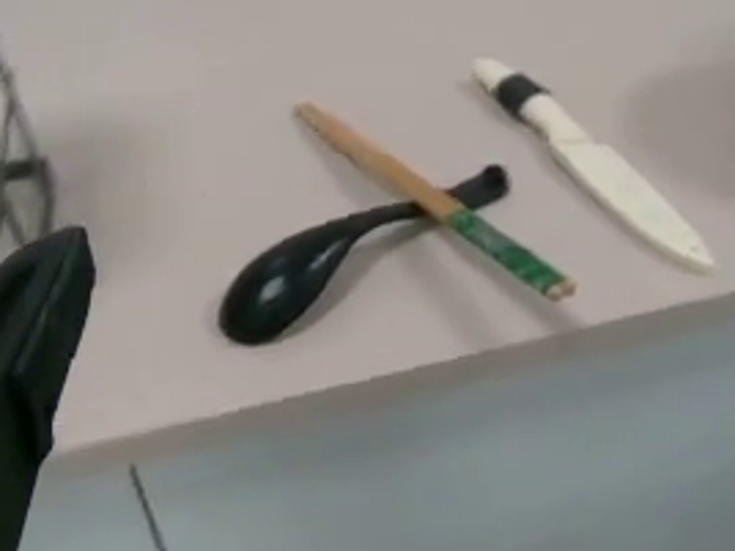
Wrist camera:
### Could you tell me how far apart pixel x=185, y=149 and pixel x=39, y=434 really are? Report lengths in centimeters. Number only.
41.4

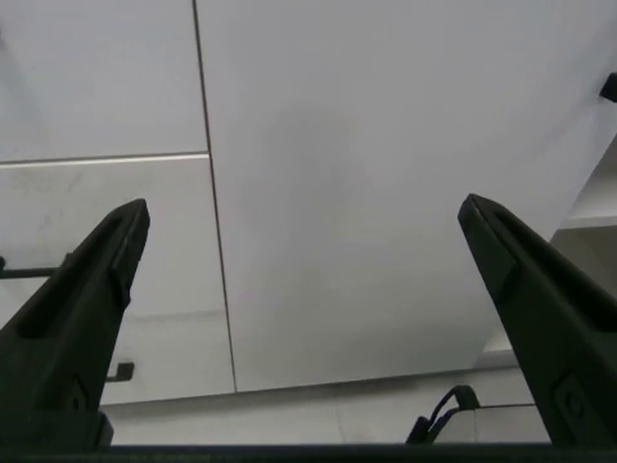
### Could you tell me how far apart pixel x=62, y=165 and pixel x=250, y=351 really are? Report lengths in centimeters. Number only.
34.4

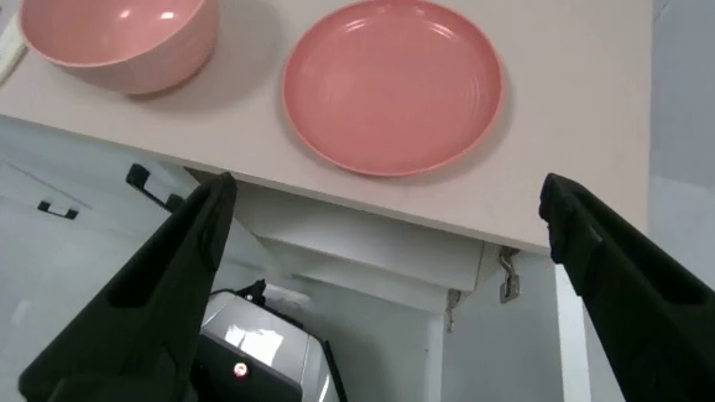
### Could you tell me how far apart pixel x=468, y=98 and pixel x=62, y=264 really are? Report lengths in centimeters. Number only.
129.5

